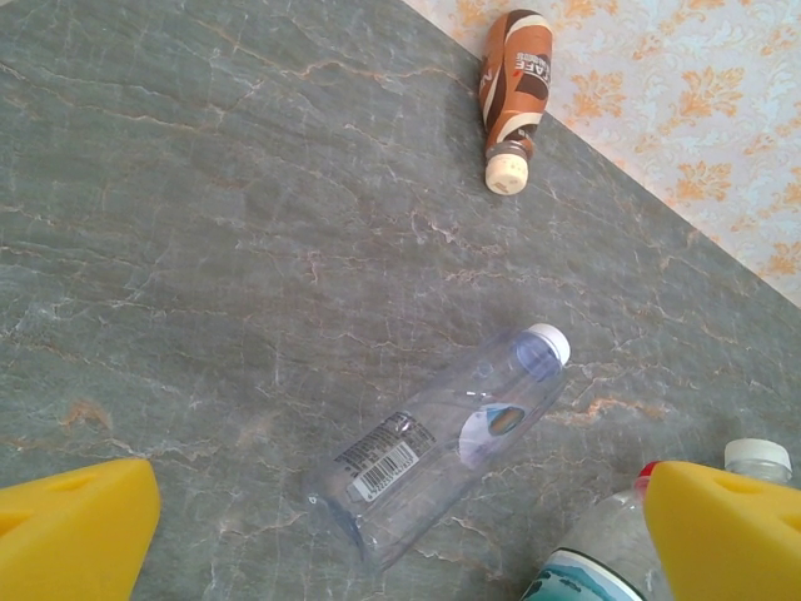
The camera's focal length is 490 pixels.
In image space from the wrist cam, does the gripper go up or down toward the labelled bottle at 384,488? Answer in JSON.
=> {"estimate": "down"}
How much approach distance remains between the fingertips and the white cap at 507,169, in centimetres? Answer in JSON.
=> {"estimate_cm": 31.6}
How far to the left or right of where the gripper is pointing is the white cap at 507,169, in centimetres? Answer in JSON. Positive means left.
=> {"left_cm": -8.1}
Hey, is the brown bottle at 516,69 within 78 centimeters of your fingertips right now? Answer in JSON.
=> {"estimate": true}
